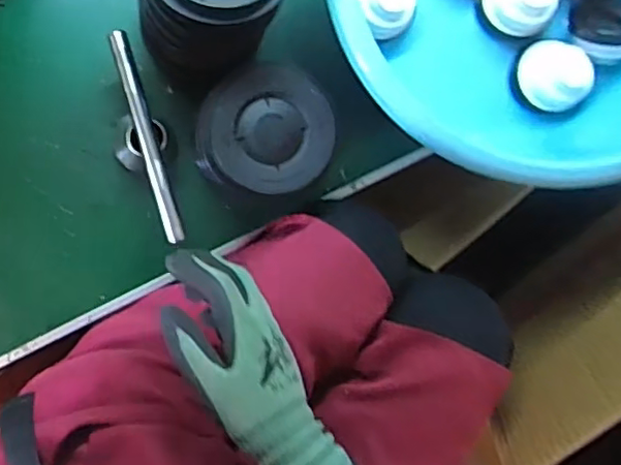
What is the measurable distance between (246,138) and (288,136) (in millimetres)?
37

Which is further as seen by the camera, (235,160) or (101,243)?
(101,243)

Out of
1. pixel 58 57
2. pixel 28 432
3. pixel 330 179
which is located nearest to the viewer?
pixel 28 432

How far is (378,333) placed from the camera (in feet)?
1.983

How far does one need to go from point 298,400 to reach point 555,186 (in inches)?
11.25

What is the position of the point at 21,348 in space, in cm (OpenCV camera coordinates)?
(-28.3, 11.6, 58.6)

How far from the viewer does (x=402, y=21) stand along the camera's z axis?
62.0 cm

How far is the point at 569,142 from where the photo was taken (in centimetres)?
70.8

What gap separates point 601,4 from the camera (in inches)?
27.21

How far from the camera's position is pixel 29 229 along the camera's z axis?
22.93 inches

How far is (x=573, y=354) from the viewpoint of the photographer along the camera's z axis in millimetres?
687

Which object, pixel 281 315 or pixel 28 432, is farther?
pixel 281 315

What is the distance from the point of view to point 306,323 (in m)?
0.587

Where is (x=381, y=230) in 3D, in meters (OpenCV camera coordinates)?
(0.063, -0.004, 0.628)

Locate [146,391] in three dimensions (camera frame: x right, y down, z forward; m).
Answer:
(-0.142, 0.134, 0.536)

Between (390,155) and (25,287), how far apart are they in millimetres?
392

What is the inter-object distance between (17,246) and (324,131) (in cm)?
32.0

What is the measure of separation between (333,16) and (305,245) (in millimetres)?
206

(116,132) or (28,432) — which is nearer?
(28,432)

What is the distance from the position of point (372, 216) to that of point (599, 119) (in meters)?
0.247

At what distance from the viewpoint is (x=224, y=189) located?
0.629m

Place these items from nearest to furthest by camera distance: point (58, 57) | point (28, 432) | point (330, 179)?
point (28, 432), point (58, 57), point (330, 179)

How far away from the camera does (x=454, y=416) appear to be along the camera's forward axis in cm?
57.6
